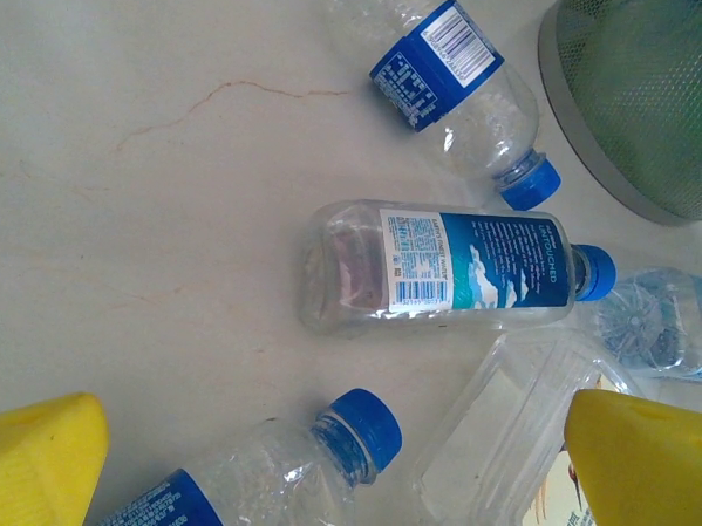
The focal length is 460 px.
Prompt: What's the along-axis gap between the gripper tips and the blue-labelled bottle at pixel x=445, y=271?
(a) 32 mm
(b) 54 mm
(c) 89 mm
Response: (c)

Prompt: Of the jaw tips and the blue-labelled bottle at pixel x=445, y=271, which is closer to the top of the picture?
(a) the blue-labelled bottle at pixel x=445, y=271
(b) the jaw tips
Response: (a)

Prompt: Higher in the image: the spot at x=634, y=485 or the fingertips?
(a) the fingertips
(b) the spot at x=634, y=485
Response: (a)

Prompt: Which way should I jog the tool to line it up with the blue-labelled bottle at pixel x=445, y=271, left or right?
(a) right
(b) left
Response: (a)

